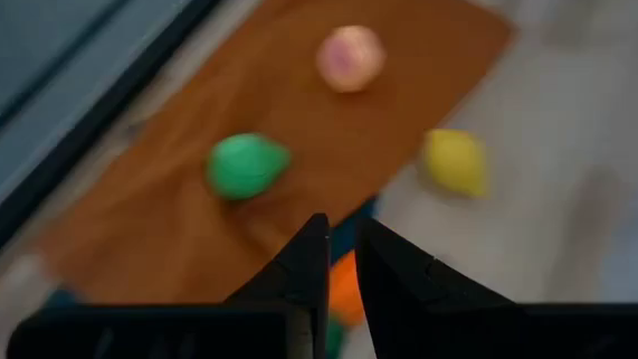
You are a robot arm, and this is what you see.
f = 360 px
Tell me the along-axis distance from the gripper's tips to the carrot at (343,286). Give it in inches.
roughly 4.3 in
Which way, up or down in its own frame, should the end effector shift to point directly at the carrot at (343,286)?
down
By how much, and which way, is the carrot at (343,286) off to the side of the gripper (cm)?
right 1.3 cm
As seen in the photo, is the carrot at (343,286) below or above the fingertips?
below
